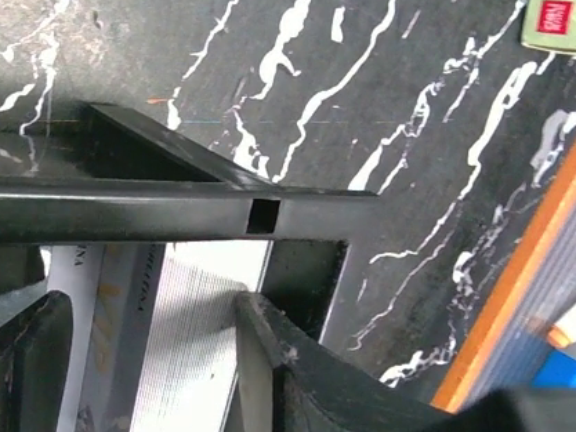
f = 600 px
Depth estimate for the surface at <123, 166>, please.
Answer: about 5.5 inches
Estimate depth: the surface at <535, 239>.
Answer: about 12.1 inches
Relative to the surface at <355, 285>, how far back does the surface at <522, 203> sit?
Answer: about 2.5 inches
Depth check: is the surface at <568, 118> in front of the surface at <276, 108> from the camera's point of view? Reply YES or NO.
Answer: NO
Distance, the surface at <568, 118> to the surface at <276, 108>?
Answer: about 7.5 inches
